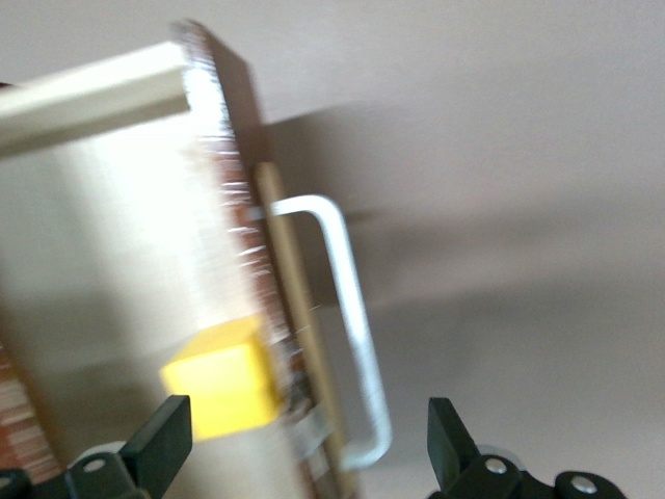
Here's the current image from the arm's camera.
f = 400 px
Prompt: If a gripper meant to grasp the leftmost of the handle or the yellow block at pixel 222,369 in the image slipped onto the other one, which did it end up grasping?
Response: the handle

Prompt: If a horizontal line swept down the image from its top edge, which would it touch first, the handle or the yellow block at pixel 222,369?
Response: the yellow block

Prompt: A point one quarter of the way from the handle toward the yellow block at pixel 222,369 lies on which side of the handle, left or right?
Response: left

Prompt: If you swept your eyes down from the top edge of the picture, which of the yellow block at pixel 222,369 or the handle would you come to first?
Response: the yellow block

